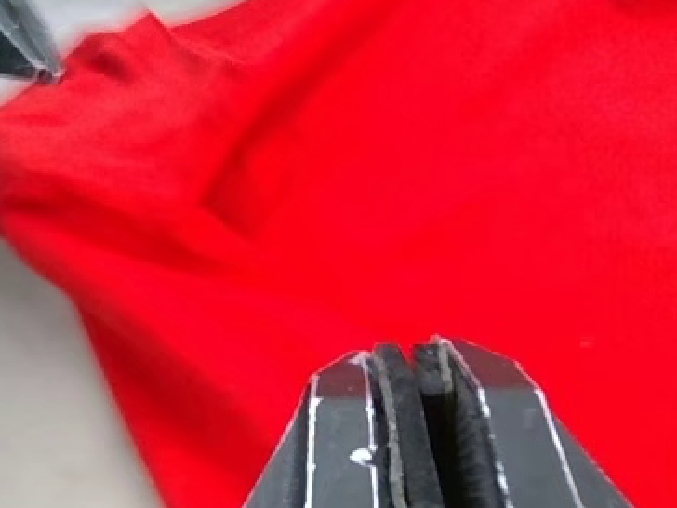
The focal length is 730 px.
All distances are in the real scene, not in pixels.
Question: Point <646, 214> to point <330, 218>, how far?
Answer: ~0.088 m

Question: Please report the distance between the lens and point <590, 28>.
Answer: ~0.249 m

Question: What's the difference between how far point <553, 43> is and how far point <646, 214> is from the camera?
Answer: ~0.051 m

